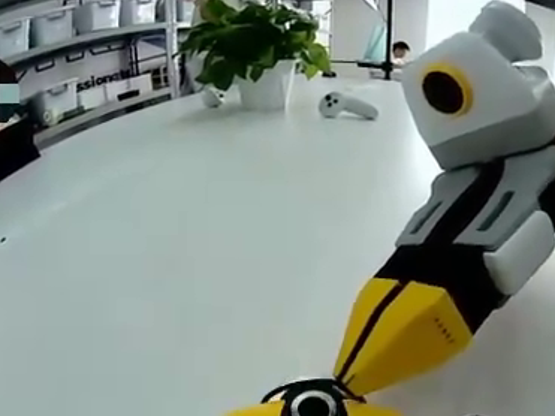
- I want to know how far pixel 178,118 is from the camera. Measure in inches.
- Approximately 31.6 inches
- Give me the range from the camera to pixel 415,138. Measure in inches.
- Approximately 21.2 inches
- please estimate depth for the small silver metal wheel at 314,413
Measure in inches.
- Approximately 4.5 inches
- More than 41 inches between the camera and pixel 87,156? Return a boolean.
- False
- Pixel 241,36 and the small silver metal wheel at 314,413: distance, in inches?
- Approximately 29.1 inches
